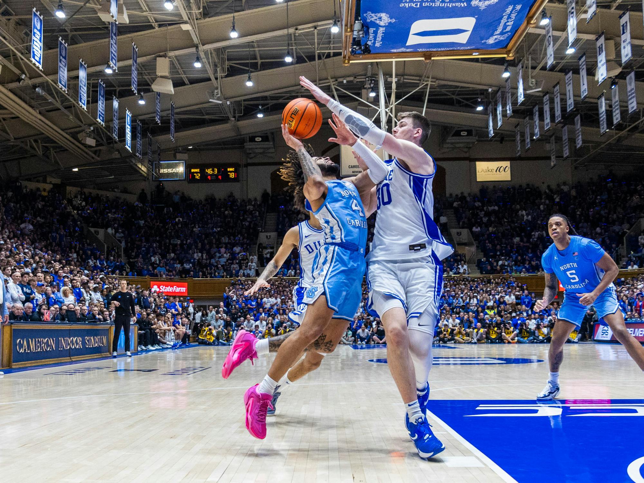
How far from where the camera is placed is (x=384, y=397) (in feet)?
17.7

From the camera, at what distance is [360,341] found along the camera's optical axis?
64.4 feet

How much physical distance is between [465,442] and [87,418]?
273 cm

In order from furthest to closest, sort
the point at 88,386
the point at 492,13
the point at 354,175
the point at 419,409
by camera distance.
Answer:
the point at 354,175, the point at 492,13, the point at 88,386, the point at 419,409

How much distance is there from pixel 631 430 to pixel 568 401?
4.79ft

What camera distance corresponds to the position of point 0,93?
18.9 meters

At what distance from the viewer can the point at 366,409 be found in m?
4.68

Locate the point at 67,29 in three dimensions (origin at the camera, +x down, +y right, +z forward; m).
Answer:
(-7.32, -8.81, 18.95)

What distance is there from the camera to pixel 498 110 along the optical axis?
2166cm

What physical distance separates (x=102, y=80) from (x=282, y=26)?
27.7 feet

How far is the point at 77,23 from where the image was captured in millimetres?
18609

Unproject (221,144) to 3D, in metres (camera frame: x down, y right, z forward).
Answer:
(-6.22, -6.43, 35.16)

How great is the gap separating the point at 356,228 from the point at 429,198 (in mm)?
517

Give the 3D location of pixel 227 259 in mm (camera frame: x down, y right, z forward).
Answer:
(983, -5311, 30719)

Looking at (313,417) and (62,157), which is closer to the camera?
(313,417)

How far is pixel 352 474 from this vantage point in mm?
2594

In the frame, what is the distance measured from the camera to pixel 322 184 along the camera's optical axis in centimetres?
364

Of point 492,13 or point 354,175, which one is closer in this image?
point 492,13

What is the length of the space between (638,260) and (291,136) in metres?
26.7

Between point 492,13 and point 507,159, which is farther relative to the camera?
point 507,159

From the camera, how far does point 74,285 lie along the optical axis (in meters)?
13.6

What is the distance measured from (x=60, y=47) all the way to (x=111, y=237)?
18.4 metres

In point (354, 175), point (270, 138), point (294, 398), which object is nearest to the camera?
point (294, 398)
